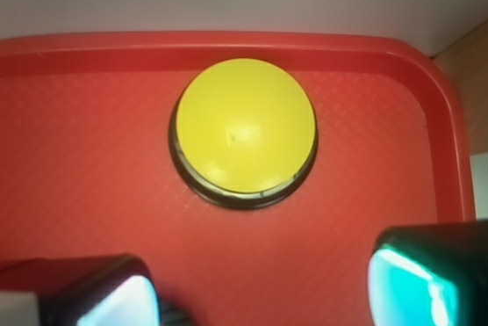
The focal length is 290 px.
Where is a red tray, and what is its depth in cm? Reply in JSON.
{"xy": [88, 200], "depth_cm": 16.4}
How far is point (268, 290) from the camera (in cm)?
17.0
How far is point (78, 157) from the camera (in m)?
0.166
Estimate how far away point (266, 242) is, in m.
0.173
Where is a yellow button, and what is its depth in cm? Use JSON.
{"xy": [243, 126], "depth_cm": 14.1}
